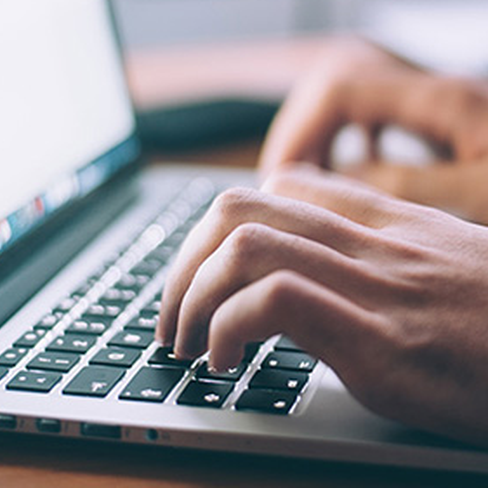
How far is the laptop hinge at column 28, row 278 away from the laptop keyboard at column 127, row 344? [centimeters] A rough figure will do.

Just about 8 centimeters.

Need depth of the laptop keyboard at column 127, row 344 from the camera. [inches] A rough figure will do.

20 inches, roughly.

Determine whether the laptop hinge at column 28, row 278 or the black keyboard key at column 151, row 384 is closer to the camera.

That's the black keyboard key.

